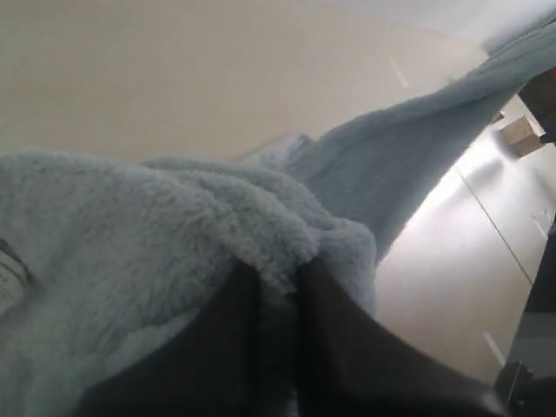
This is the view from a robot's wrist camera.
[INFO] small box (x, y): column 521, row 135
[INFO] more distant of the spot at column 517, row 167 / the spot at column 479, row 209: the spot at column 517, row 167
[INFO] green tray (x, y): no green tray visible
